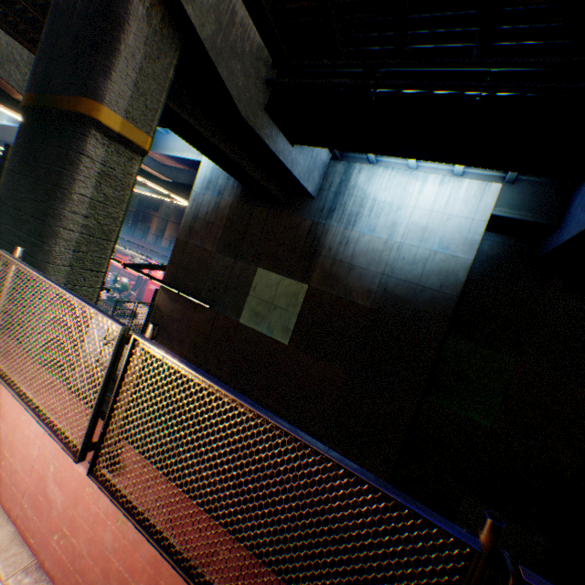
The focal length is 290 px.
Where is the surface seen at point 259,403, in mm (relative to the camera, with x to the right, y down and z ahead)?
(-1629, 5422, 14281)

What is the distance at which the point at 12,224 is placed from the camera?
6.78 metres

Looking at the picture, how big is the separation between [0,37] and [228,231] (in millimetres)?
12932

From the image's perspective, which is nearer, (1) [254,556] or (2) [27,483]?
(1) [254,556]

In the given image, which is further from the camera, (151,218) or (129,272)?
(151,218)

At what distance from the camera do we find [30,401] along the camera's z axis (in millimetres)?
2797

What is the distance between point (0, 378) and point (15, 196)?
19.9 feet

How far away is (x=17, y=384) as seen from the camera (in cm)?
291

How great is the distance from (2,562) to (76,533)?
0.76 m

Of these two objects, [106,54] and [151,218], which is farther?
[151,218]

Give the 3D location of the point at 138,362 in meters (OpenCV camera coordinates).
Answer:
(-1.19, 0.54, 2.26)

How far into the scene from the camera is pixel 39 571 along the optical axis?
246 cm

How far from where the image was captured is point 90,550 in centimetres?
227

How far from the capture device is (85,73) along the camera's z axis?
6016 millimetres

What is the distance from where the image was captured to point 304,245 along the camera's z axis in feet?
46.3

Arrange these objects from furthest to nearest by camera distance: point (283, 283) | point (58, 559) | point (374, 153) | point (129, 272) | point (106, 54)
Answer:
point (129, 272) > point (283, 283) > point (374, 153) > point (106, 54) > point (58, 559)

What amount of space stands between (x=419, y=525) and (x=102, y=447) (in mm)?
15580

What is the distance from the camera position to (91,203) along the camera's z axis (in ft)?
21.4

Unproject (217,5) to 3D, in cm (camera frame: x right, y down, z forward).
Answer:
(-176, -668, 682)

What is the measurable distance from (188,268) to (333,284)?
884cm

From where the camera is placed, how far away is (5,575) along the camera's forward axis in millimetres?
2379

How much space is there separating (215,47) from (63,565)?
946 centimetres

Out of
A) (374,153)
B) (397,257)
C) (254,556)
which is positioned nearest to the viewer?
(254,556)
